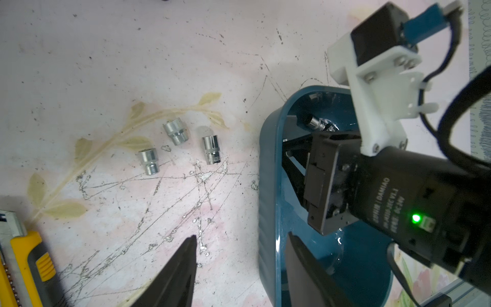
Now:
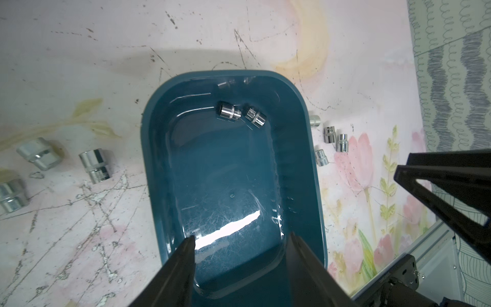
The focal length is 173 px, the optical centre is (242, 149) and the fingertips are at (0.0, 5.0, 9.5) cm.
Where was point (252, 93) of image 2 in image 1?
[333, 110]
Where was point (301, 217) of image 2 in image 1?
[361, 242]
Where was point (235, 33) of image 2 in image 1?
[324, 55]
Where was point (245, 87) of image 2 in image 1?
[330, 103]
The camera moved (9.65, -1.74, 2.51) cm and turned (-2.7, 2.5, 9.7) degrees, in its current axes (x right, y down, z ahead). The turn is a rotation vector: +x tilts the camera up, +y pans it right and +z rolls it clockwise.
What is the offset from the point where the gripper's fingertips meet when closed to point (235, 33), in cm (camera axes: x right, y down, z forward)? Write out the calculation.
Same point in image 1: (324, 55)
Lens distortion: small
Without the rotation = (324, 55) rotated by (2.7, -2.5, -9.7) degrees = (299, 34)
Parallax in x = 299 - 235 = 64 px
Pixels from centre = 299 - 242 = 57 px
Depth = (focal length * move right - pixels from centre * move ahead) / parallax = (173 * 9.65 - 57 * 2.51) / 64 = (1669.45 - 143.07) / 64 = 1526.38 / 64 = 23.8 cm
Right of the camera ≈ -1.0 cm
Down from the camera ≈ -14.9 cm
Offset = (right, down, depth) - fingertips = (-1.0, -14.9, 23.8) - (0.0, 5.0, 9.5) = (-1.0, -19.9, 14.3) cm
Between the fingers? no
